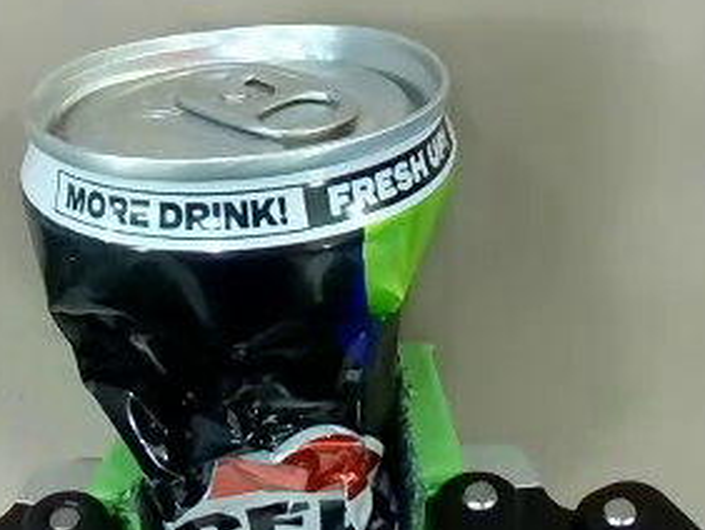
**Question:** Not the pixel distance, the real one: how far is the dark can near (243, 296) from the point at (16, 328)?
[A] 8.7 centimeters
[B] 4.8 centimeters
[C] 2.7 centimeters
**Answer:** [A] 8.7 centimeters

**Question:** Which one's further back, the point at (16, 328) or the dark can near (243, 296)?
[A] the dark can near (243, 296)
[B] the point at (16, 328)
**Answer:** [B] the point at (16, 328)

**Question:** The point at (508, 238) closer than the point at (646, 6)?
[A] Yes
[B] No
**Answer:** [B] No

